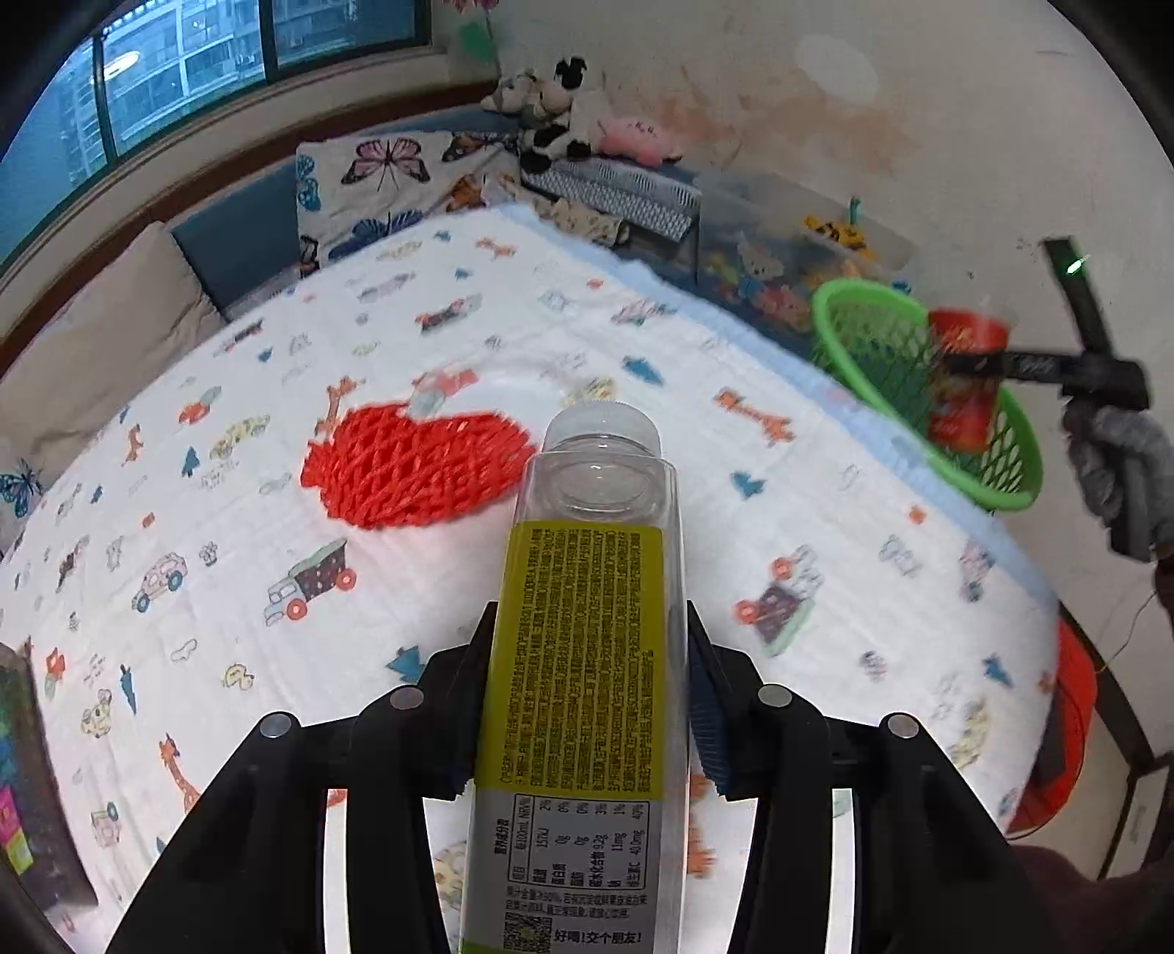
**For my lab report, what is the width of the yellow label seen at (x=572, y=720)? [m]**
The yellow label seen at (x=572, y=720) measures 0.036 m across.

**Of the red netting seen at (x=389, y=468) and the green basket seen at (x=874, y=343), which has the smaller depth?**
From the camera's viewpoint, the closer of the red netting seen at (x=389, y=468) and the green basket seen at (x=874, y=343) is the red netting.

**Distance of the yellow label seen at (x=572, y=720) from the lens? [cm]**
The estimated depth of the yellow label seen at (x=572, y=720) from the camera is 8.2 cm.

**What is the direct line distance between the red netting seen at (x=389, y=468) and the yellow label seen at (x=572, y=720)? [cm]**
The straight-line distance between the red netting seen at (x=389, y=468) and the yellow label seen at (x=572, y=720) is 13.2 cm.

